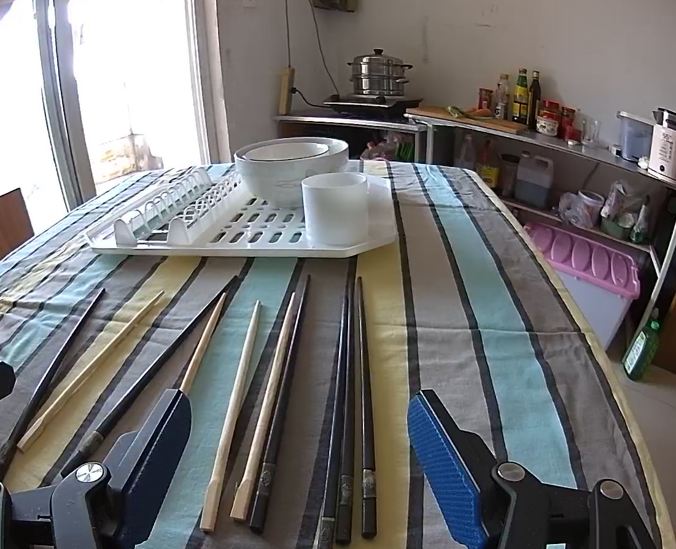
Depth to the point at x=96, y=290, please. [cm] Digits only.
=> 33.3
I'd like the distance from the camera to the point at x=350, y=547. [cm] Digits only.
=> 14.3
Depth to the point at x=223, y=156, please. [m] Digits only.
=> 1.582
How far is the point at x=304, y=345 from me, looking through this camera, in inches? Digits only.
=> 10.7
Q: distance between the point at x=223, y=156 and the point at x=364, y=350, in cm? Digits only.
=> 153.8
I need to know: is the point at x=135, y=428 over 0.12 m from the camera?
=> yes
